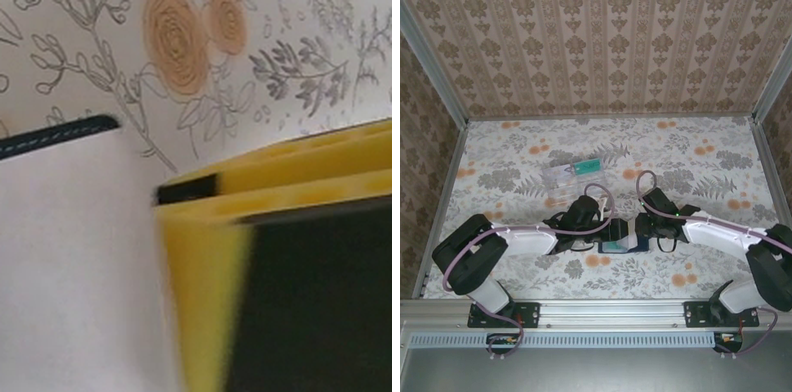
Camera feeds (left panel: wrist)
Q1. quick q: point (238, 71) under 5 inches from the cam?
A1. no

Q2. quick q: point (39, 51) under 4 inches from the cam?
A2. no

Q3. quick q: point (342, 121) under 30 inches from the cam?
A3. yes

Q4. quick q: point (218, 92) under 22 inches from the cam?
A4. yes

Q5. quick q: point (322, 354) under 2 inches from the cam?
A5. no

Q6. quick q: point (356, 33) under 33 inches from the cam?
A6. yes

